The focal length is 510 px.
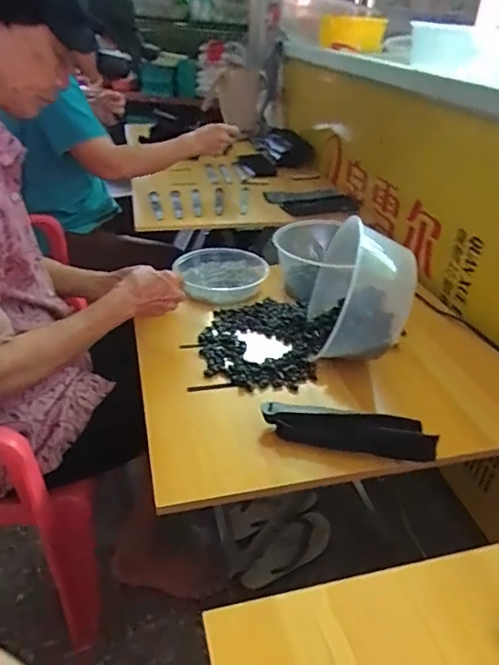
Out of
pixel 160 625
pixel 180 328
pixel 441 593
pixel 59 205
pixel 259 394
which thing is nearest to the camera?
pixel 441 593

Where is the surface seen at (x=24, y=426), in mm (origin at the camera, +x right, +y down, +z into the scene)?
(-325, 135, 741)

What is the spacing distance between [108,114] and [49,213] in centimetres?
42.9

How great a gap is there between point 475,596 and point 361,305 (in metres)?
0.459

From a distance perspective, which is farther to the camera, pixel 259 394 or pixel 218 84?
pixel 218 84

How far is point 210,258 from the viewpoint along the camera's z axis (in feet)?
3.634

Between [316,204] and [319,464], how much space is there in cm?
91.1

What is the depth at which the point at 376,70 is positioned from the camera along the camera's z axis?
122.6 cm

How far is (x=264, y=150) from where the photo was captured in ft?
6.515

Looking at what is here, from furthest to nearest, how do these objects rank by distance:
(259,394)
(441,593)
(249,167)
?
(249,167)
(259,394)
(441,593)

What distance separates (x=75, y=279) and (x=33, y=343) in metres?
0.313

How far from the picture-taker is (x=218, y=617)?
17.35 inches

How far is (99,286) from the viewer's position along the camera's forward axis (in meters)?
1.004

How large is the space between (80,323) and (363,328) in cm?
42.9

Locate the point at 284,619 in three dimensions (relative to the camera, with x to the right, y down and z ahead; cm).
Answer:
(3.0, 24.5, 43.9)

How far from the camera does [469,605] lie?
437mm

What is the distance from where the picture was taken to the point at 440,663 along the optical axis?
412mm

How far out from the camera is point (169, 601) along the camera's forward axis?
3.445ft

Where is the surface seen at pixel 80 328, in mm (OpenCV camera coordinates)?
(-236, -6, 721)

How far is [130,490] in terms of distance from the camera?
3.738ft

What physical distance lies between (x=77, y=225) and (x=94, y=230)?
0.168 feet

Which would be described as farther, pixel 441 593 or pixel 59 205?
pixel 59 205

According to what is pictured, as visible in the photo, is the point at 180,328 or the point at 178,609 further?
the point at 178,609
